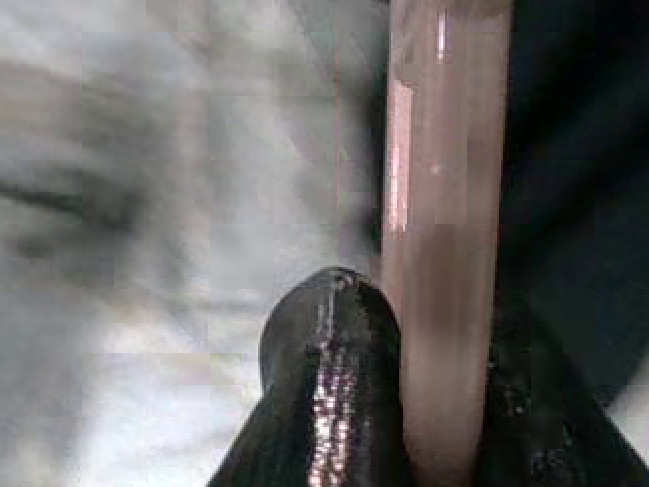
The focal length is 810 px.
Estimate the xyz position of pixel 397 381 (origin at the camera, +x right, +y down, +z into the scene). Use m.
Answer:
(0.006, 0.012, 0.069)

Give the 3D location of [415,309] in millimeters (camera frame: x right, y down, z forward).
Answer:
(7, 5, 65)

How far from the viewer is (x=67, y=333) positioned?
785 mm

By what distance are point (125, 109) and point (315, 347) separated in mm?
850

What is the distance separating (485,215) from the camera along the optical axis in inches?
2.55

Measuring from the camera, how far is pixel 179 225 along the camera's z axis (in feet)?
2.72

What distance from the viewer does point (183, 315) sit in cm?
79.4

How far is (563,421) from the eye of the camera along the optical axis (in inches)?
2.49

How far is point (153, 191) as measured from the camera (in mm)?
843

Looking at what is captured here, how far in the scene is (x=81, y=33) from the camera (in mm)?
916

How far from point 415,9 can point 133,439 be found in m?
0.73

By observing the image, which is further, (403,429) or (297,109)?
(297,109)

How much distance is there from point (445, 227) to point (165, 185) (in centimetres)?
80.4

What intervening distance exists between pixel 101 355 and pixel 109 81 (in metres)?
0.31

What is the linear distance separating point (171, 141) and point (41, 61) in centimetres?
17.6

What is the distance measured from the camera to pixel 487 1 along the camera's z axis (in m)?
0.06

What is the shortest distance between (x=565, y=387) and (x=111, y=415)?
0.74 metres

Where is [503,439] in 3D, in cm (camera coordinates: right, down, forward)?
(1.4, 1.5, 6.3)

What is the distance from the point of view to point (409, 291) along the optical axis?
0.216ft

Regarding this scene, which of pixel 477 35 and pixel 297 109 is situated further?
pixel 297 109

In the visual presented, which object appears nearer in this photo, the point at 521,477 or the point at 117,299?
the point at 521,477
